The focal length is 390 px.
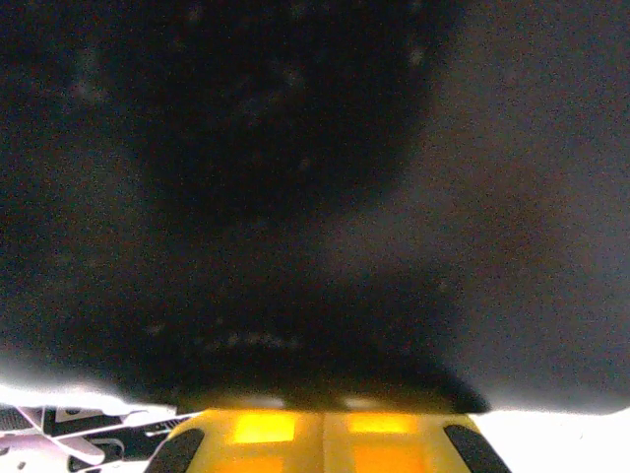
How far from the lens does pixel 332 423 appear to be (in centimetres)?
6.4

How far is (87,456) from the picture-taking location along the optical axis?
24.1 cm

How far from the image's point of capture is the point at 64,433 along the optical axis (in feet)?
0.51

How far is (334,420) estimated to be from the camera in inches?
2.58

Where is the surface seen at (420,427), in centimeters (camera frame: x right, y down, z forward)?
(1.7, 3.1, 6.3)

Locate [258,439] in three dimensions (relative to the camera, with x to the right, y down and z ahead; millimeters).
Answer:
(-10, 33, 62)

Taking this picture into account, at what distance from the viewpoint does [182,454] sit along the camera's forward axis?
0.186 feet

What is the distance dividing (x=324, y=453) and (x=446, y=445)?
0.02 meters

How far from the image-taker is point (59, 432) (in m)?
0.15

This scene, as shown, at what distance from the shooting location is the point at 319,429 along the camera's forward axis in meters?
0.06

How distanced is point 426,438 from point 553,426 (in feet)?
0.16

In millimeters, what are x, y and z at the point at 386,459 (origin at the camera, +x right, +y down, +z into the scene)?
(11, 35, 60)

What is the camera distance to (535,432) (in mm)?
93

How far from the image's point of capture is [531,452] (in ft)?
0.31
